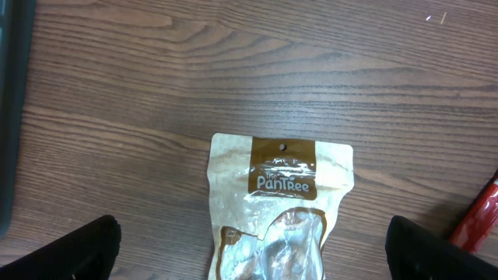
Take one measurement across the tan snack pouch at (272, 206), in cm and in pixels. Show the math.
Physical size ~ 13.9 cm
Edges: (210, 206), (338, 206)
Size in the image = 338 - 210 = 128 px
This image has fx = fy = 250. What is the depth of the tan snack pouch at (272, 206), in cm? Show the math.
Depth = focal length * physical size / size in the image = 250 * 13.9 / 128 = 27.1 cm
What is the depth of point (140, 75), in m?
0.270
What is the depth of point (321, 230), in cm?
26.9
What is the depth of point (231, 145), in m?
0.273
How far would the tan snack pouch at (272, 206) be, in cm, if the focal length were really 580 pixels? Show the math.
Depth = focal length * physical size / size in the image = 580 * 13.9 / 128 = 63.0 cm
